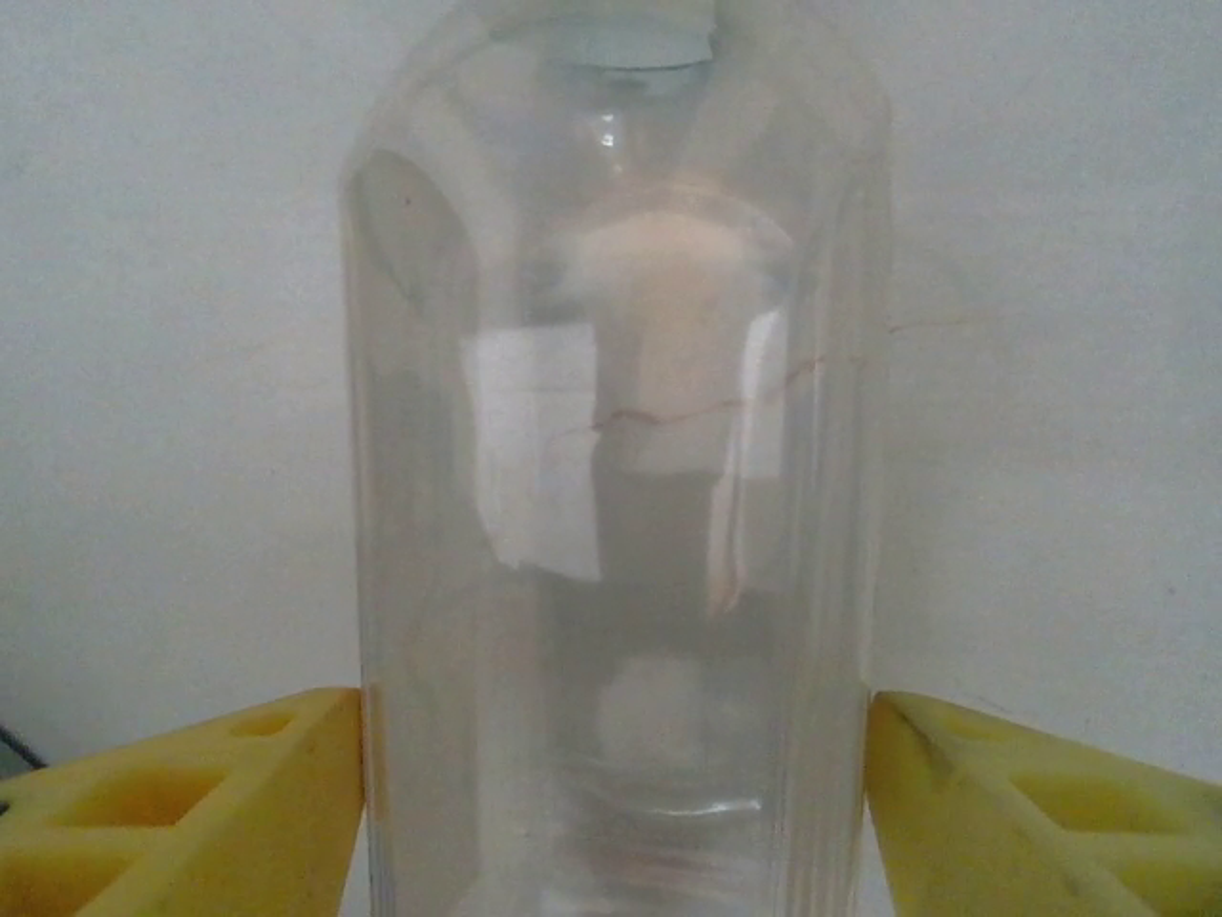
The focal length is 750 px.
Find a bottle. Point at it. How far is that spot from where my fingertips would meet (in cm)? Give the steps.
Where the fingertips would meet: pixel (618, 727), depth ≈ 9.4 cm
Bottle: pixel (617, 218), depth ≈ 12.3 cm
Forward = object depth − fingertip depth = 12.3 − 9.4 = 2.9 cm
Right of the fingertips ≈ 0.0 cm
Down from the fingertips ≈ -7.3 cm
Total distance = √(forward² + right² + down²) = √(2.9² + 0.0² + (-7.3)²) = 7.9 cm
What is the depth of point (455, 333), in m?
0.131
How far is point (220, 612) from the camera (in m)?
0.157
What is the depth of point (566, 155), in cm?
12.2
